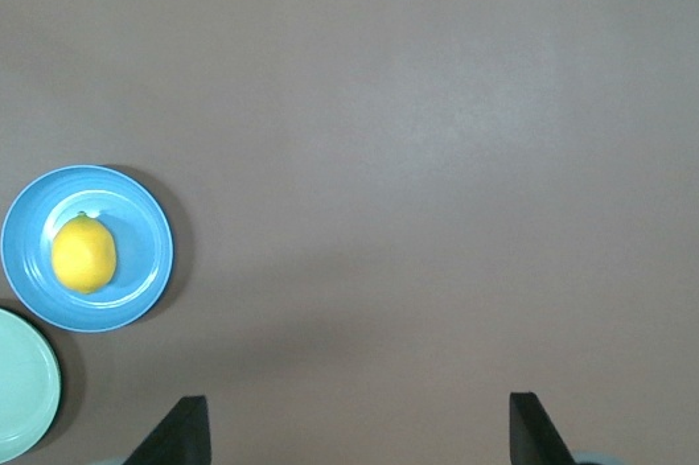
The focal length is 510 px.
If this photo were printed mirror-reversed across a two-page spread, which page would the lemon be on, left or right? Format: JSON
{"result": "right"}

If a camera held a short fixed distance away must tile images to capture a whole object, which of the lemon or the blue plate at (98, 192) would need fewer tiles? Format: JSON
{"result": "the lemon"}

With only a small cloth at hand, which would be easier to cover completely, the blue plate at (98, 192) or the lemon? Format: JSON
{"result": "the lemon"}

